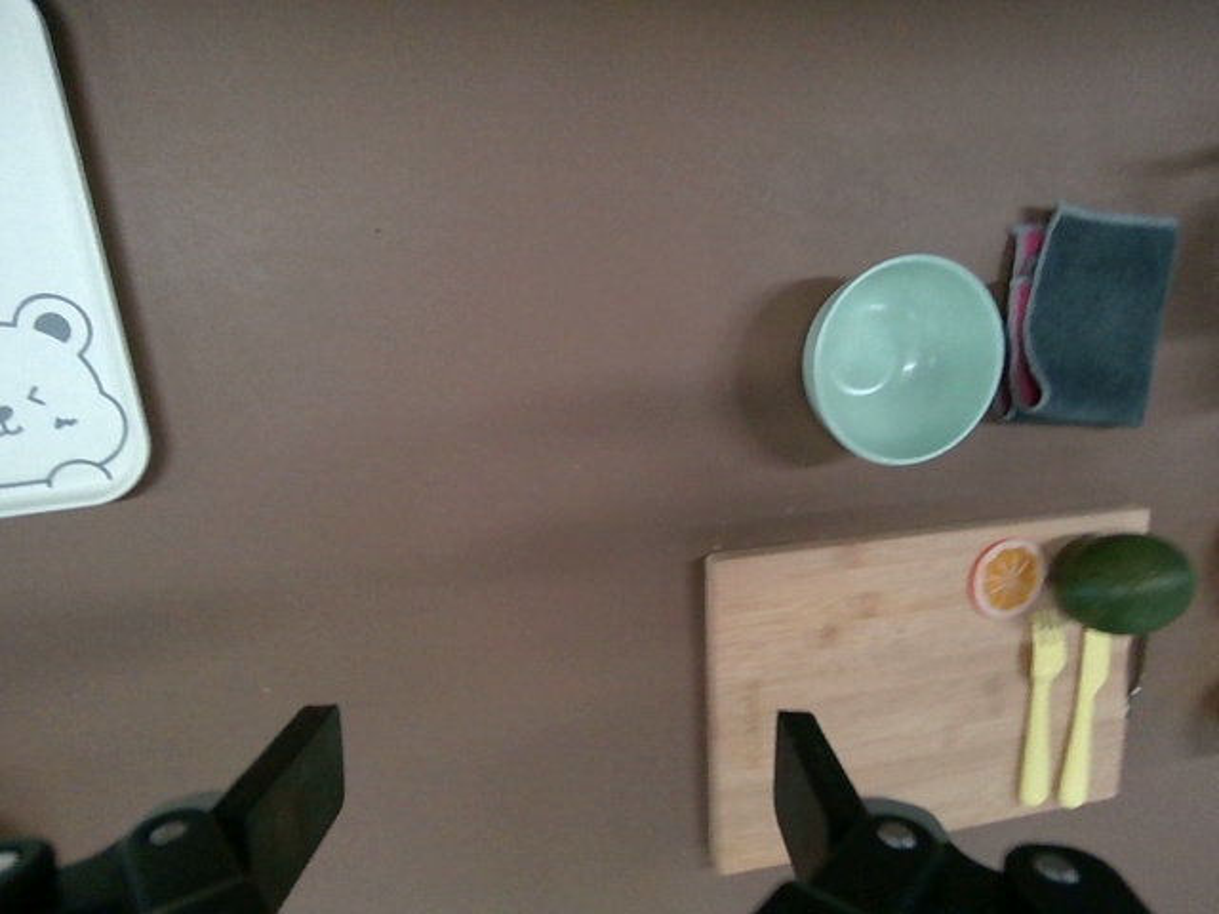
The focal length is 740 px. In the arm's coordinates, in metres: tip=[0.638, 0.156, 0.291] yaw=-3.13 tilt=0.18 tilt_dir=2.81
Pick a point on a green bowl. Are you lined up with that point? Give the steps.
Green bowl: at (905, 358)
Where the gripper would land: (509, 476)
Error right in the image ≈ 0.249 m
Error up in the image ≈ 0.066 m
Image right, in the arm's axes = (cos(yaw), sin(yaw)) = (cos(-3.13), sin(-3.13)) = (-1.000, -0.012)
Image up, in the arm's axes = (-sin(yaw), cos(yaw)) = (0.012, -1.000)
Move = error right × image right + error up × image up = 0.249 × (-1.000, -0.012) + 0.066 × (0.012, -1.000) = (-0.248, -0.069) m
Goal = tip + move = (0.638, 0.156) + (-0.248, -0.069) = (0.390, 0.087) m
Distance to move = √((-0.248)² + (-0.069)²) = 0.257 m
Lined up (within 0.02 m)? 0.257 ≥ 0.02, so no
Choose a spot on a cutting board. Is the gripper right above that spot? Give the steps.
Cutting board: at (896, 686)
Where the gripper would land: (509, 476)
Error right in the image ≈ 0.261 m
Error up in the image ≈ -0.162 m
Image right, in the arm's axes = (cos(yaw), sin(yaw)) = (cos(-3.13), sin(-3.13)) = (-1.000, -0.012)
Image up, in the arm's axes = (-sin(yaw), cos(yaw)) = (0.012, -1.000)
Move = error right × image right + error up × image up = 0.261 × (-1.000, -0.012) + (-0.162) × (0.012, -1.000) = (-0.263, 0.159) m
Goal = tip + move = (0.638, 0.156) + (-0.263, 0.159) = (0.375, 0.315) m
Distance to move = √((-0.263)² + 0.159²) = 0.307 m
Lined up (within 0.02 m)? 0.307 ≥ 0.02, so no
